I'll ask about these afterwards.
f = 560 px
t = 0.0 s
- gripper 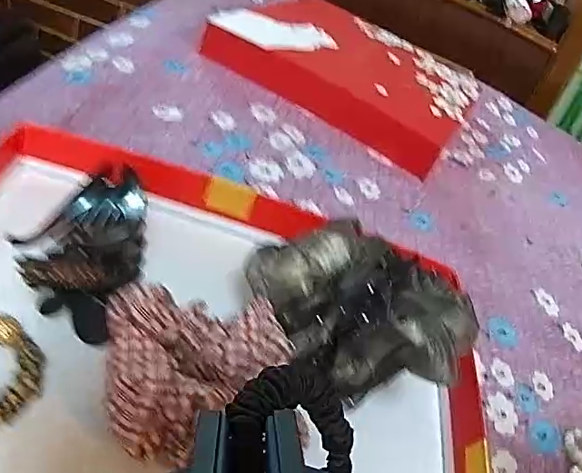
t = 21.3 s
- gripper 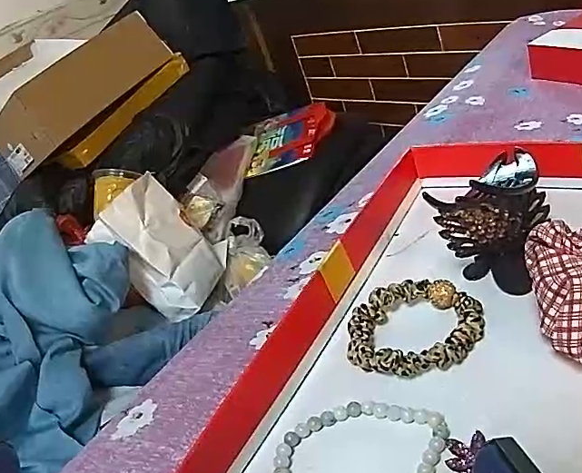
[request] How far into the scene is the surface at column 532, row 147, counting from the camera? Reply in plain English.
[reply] In camera coordinates, the surface at column 532, row 147 has a depth of 310 mm.
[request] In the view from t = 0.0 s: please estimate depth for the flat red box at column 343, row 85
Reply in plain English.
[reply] Measured from the camera, the flat red box at column 343, row 85 is 454 mm away.
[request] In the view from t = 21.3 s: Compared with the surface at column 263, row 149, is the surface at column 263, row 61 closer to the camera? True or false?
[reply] false
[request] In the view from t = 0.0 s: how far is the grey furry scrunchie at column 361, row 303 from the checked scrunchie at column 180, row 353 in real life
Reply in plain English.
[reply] A string stretched from the checked scrunchie at column 180, row 353 to the grey furry scrunchie at column 361, row 303 would measure 79 mm.
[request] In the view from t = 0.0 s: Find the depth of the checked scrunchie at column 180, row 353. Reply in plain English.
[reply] The checked scrunchie at column 180, row 353 appears at a camera distance of 199 mm.
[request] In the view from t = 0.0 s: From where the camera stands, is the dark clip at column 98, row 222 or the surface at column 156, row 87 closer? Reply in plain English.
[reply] The dark clip at column 98, row 222 and the surface at column 156, row 87 differ in depth, and the closer of them is the dark clip at column 98, row 222.
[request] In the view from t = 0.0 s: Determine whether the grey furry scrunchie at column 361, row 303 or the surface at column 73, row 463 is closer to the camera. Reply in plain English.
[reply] The nearer to the camera, of the grey furry scrunchie at column 361, row 303 and the surface at column 73, row 463, is the surface at column 73, row 463.
